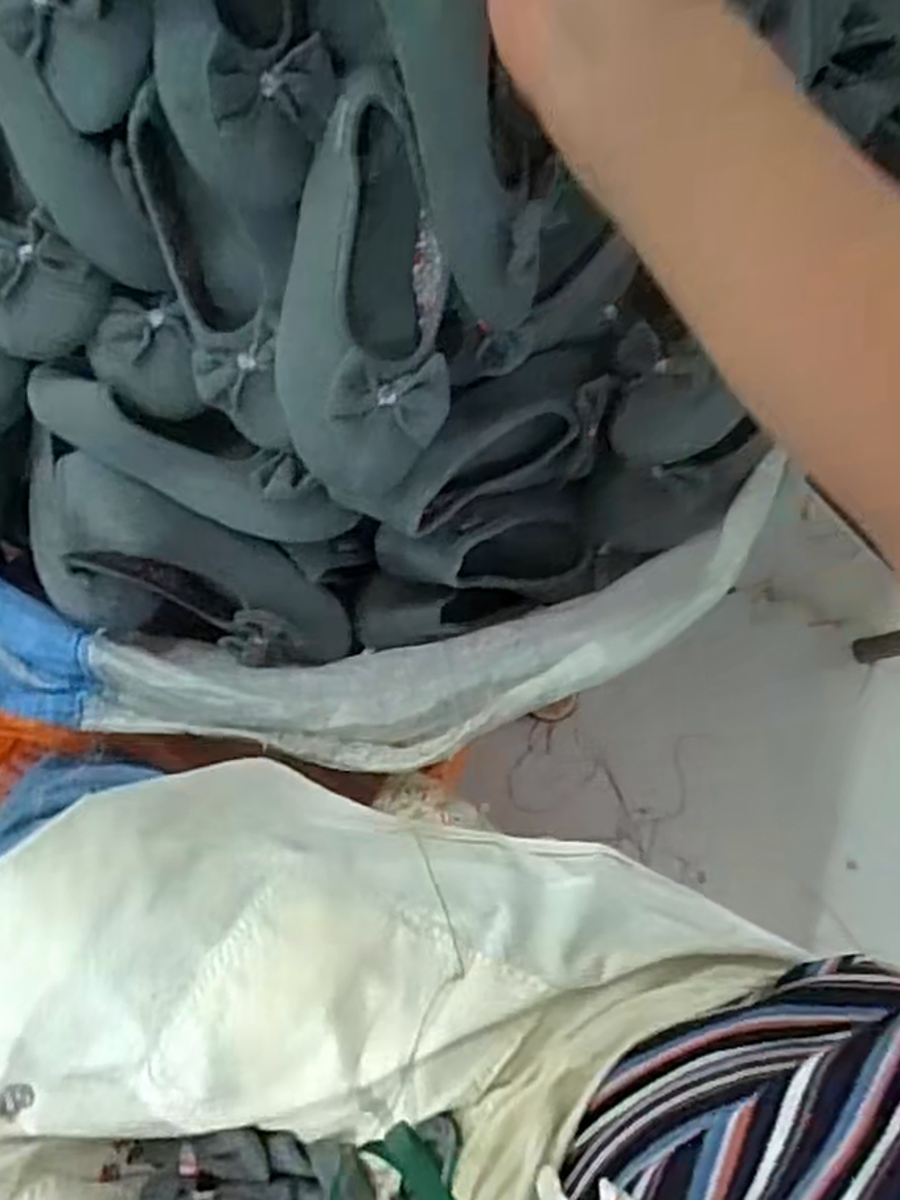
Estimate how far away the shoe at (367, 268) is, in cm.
52.6
